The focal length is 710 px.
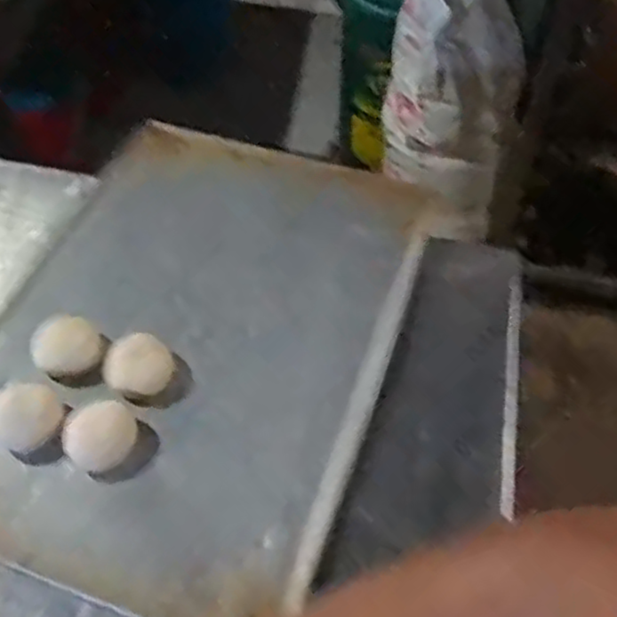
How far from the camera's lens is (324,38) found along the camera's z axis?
95.04 inches

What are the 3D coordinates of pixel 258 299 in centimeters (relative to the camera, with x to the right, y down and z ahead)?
(-4.5, -0.9, 63.4)

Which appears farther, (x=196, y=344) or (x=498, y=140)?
(x=498, y=140)

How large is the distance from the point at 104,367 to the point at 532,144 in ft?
3.947

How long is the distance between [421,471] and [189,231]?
12.06 inches

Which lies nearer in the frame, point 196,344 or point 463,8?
point 196,344

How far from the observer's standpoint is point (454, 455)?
0.554 metres

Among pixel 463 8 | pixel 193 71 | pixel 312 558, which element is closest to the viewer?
pixel 312 558

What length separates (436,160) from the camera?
1.482 m

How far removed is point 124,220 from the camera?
68.2 centimetres

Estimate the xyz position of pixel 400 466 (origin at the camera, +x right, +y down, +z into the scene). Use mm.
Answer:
(69, 119, 547)

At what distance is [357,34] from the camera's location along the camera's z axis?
1.654 meters

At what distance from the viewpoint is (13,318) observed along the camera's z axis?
2.024ft

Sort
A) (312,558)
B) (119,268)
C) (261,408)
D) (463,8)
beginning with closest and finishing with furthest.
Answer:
(312,558) → (261,408) → (119,268) → (463,8)

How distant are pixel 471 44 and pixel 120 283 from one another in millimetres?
949

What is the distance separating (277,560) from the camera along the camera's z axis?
0.492m

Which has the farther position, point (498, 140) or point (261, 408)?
point (498, 140)

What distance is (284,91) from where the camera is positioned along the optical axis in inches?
97.98

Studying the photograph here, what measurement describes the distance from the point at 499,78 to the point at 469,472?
1086 millimetres

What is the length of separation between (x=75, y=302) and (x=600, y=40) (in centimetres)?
136.9

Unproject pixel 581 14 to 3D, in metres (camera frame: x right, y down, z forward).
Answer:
(0.580, -0.625, 1.505)

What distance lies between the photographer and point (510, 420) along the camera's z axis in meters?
0.571

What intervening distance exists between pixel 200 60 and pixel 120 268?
76.82 inches
